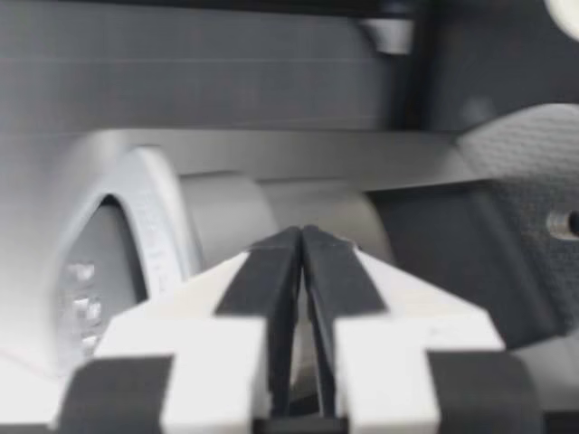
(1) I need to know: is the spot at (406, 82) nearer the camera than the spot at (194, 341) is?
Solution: no
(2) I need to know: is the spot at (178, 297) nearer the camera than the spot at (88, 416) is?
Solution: no
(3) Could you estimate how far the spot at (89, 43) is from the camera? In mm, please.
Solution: approx. 482 millimeters
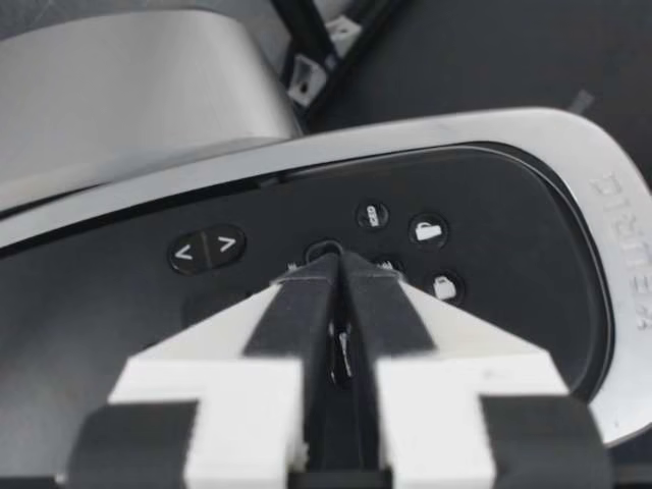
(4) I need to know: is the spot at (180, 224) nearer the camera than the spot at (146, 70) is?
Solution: yes
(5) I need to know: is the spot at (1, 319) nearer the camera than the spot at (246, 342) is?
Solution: no
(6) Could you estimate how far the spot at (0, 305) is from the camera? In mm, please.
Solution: approx. 178 millimeters
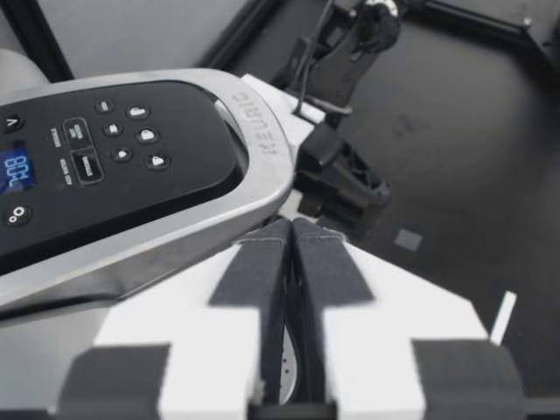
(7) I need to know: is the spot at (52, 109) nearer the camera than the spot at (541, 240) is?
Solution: yes
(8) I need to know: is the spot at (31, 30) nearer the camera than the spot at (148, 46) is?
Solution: yes
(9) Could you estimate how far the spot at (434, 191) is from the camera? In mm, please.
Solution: approx. 583 millimeters
